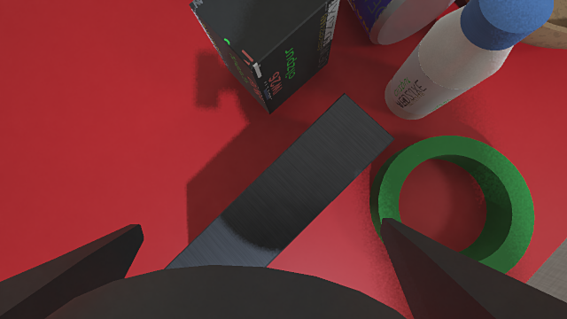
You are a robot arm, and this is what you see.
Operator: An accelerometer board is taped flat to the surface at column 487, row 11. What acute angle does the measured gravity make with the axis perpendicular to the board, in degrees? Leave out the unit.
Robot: 1
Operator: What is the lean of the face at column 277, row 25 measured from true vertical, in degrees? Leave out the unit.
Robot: 90
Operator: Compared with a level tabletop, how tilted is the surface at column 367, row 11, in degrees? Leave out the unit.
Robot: 84
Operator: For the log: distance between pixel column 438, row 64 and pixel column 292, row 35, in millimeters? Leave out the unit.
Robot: 83
